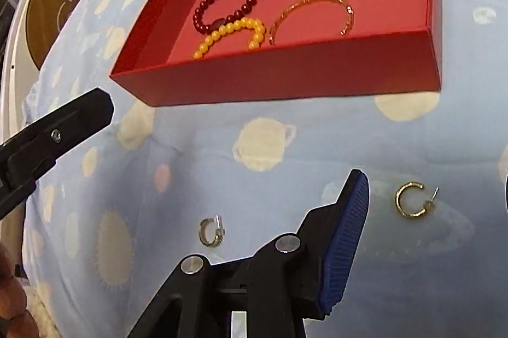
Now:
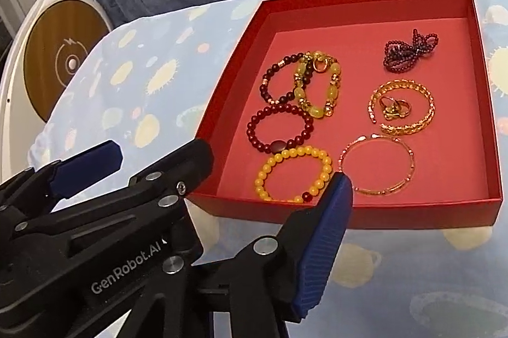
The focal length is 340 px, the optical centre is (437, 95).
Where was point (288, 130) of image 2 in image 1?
[233, 8]
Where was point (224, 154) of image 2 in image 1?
[170, 41]
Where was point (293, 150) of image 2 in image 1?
[230, 25]
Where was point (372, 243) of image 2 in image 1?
[290, 116]
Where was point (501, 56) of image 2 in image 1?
out of view
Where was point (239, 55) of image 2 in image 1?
out of view
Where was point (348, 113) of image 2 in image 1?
out of view
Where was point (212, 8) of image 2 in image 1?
out of view
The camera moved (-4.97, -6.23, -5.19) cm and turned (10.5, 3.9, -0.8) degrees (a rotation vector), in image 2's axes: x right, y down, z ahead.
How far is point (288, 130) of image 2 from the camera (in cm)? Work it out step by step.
Same point in image 1: (233, 8)
Lens distortion: too large to triangulate
Estimated depth ≈ 28.8 cm
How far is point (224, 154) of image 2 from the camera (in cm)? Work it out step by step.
Same point in image 1: (170, 41)
Lens distortion: too large to triangulate
Estimated depth ≈ 26.4 cm
